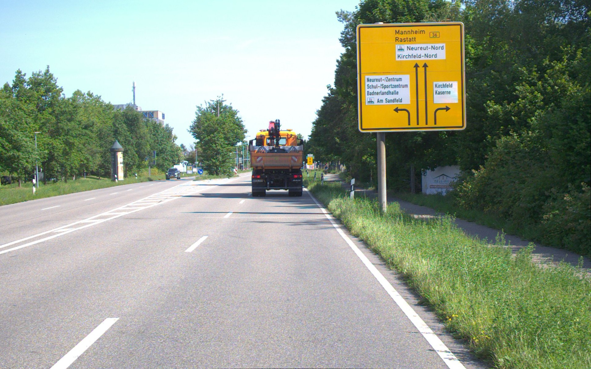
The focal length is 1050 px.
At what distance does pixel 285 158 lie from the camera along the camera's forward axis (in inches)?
1958

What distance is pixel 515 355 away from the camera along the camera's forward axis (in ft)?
24.7

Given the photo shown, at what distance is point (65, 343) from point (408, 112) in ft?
78.1

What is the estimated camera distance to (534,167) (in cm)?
2849

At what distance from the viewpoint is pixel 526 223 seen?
24.6m

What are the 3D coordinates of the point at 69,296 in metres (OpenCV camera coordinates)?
(-2.53, 1.31, 11.94)

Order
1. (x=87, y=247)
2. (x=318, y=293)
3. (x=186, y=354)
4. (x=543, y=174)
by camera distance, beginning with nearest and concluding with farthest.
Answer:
(x=186, y=354) → (x=318, y=293) → (x=87, y=247) → (x=543, y=174)

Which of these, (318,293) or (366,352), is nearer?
(366,352)

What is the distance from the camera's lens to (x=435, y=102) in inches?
1245

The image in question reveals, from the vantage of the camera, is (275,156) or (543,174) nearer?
(543,174)

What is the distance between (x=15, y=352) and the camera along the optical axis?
8.44 metres

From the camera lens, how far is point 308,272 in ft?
48.0

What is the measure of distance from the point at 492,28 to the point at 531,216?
1975 cm

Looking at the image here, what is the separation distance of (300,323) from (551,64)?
26.6m

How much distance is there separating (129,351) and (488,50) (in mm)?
42551

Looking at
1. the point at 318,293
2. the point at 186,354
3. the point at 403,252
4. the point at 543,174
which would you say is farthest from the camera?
the point at 543,174

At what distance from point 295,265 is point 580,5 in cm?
2741

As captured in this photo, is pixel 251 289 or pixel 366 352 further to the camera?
pixel 251 289

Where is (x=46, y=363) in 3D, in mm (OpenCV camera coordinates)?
(-1857, 1373, 7946)

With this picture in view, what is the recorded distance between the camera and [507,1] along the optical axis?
142ft

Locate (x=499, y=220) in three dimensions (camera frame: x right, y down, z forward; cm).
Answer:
(541, 103, 2771)

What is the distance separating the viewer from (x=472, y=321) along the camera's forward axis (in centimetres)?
909

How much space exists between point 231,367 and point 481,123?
2845 cm
